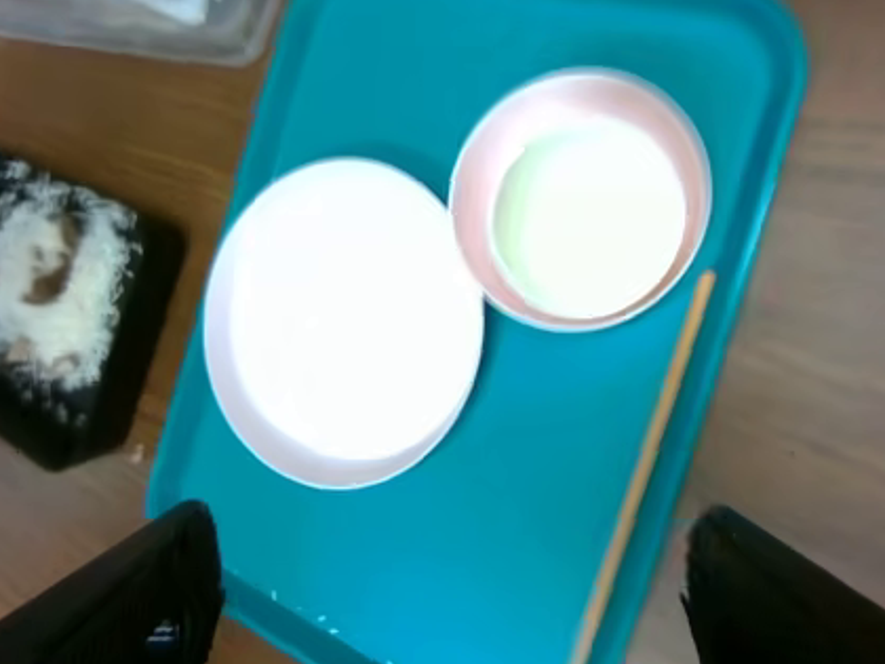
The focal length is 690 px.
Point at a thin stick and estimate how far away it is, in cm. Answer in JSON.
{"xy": [647, 441], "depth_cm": 33.9}
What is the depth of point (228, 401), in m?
0.428
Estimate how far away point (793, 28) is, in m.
0.322
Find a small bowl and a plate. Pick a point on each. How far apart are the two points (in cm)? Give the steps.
Small bowl: pixel (582, 207), depth ≈ 35.3 cm
Plate: pixel (342, 321), depth ≈ 41.4 cm
Gap across the image ≈ 14.7 cm
Depth gap = 41.4 - 35.3 = 6.1 cm
Total distance = √(gap across the image² + depth gap²) = √(14.7² + 6.1²) = 15.9 cm
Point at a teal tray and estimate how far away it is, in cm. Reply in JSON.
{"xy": [711, 38], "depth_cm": 34.2}
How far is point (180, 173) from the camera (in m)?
0.481
